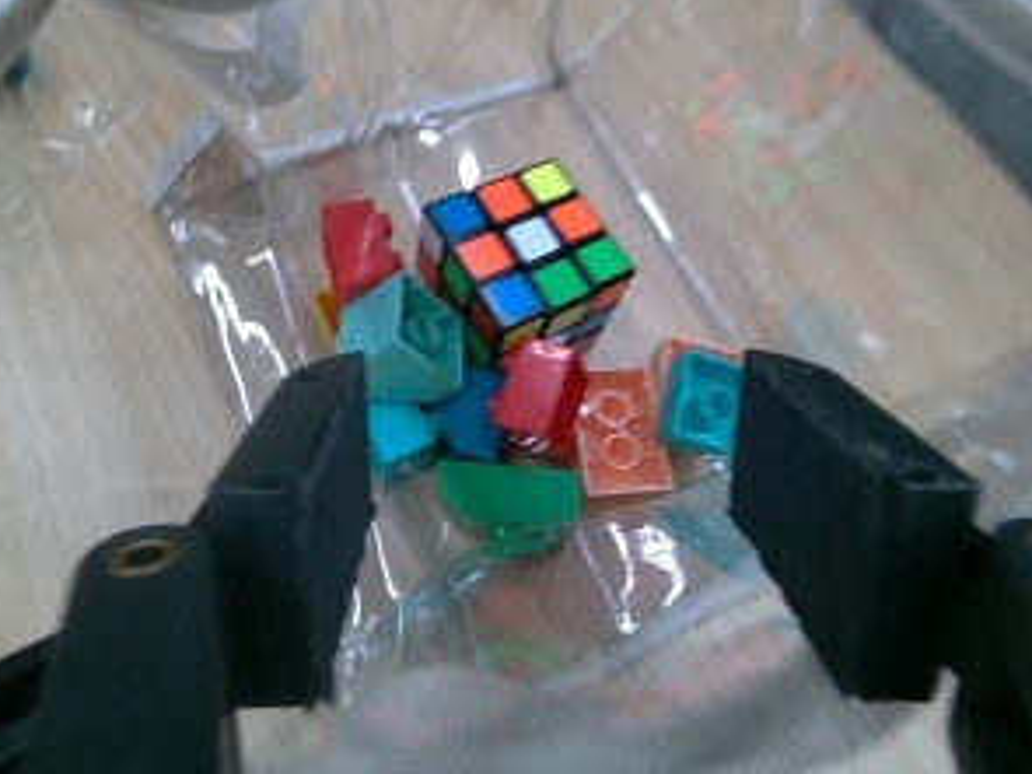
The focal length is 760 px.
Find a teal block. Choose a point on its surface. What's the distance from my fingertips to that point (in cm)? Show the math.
Where the fingertips would meet: pixel (548, 398), depth ≈ 11.2 cm
Teal block: pixel (400, 327), depth ≈ 25.2 cm
Ahead = object depth − fingertip depth = 25.2 − 11.2 = 14.0 cm
Right of the fingertips ≈ -3.8 cm
Down from the fingertips ≈ -1.5 cm
Total distance = √(ahead² + right² + down²) = √(14.0² + (-3.8)² + (-1.5)²) = 14.6 cm
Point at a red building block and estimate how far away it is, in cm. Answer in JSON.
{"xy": [536, 401], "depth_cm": 24.5}
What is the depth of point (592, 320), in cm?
28.3
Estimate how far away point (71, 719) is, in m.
0.05
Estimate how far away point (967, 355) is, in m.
0.34
